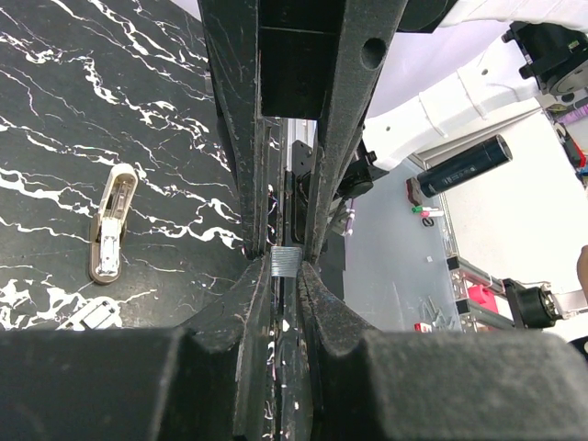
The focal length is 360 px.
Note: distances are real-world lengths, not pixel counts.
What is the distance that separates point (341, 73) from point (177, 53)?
1.602 ft

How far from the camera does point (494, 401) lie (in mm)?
29

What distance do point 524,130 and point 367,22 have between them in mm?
2560

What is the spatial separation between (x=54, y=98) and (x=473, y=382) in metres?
0.460

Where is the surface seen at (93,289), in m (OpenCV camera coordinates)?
(-0.180, 0.062, 0.332)

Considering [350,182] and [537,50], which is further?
[350,182]

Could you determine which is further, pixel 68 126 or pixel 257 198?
pixel 68 126

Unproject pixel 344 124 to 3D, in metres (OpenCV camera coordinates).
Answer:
(0.020, -0.035, 0.127)

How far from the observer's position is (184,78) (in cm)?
51.7

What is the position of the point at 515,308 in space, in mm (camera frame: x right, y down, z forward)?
(617, 230, 961)

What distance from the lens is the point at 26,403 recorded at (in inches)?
1.16

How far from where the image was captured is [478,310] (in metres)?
0.823

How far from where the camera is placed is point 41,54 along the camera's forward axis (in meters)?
0.388

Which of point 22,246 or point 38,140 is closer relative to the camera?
point 22,246

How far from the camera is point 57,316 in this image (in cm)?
30.5

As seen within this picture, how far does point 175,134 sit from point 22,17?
197 millimetres

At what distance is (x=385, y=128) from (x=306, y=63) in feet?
1.128

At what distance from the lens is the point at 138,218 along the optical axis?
1.276ft

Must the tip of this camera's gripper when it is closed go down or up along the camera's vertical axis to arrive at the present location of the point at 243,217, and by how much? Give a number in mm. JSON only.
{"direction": "up", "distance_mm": 21}

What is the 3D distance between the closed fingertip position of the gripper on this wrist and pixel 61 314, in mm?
257

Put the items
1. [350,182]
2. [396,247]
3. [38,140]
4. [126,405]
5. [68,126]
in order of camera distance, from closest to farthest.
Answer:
[126,405] → [38,140] → [68,126] → [350,182] → [396,247]

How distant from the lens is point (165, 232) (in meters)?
0.404

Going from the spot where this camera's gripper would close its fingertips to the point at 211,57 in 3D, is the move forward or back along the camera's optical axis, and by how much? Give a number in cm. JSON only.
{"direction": "back", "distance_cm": 3.0}

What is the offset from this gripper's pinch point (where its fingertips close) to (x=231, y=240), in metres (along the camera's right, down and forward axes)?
(-0.069, 0.003, 0.312)

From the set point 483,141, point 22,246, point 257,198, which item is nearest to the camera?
point 257,198

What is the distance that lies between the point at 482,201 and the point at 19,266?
2279mm

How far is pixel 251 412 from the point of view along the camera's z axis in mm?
71
